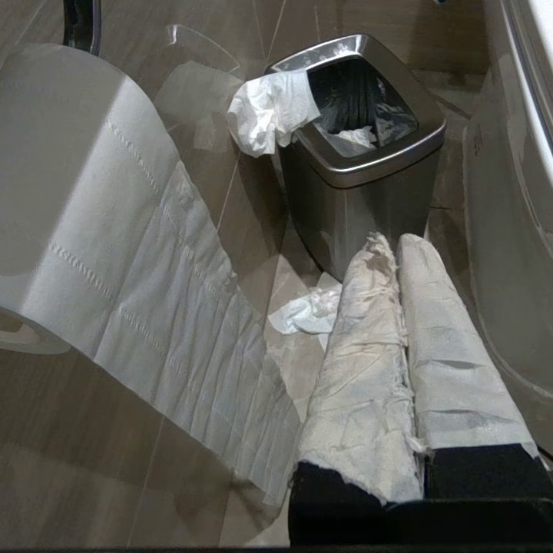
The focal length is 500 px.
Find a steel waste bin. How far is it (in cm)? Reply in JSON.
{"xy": [356, 164], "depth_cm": 58.6}
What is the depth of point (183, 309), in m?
0.246
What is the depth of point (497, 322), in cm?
69.9
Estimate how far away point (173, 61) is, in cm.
41.6
